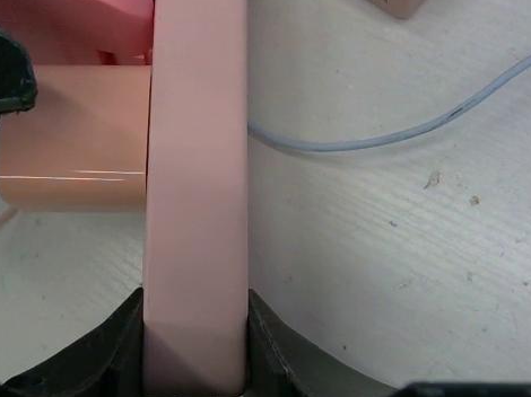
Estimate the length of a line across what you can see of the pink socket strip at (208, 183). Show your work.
True size ≈ 2.6 cm
Opposite edges: (148, 183), (246, 183)
Size in pixels = 246 - 148 = 98 px
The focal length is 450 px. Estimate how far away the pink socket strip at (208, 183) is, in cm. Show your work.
Distance from the camera = focal length × true size / size in pixels = 450 × 2.6 / 98 = 11.9 cm
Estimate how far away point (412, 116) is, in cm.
15.8
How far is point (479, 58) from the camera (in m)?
0.15
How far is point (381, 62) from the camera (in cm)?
16.2
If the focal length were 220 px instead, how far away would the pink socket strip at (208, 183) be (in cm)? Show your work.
Distance from the camera = focal length × true size / size in pixels = 220 × 2.6 / 98 = 5.8 cm
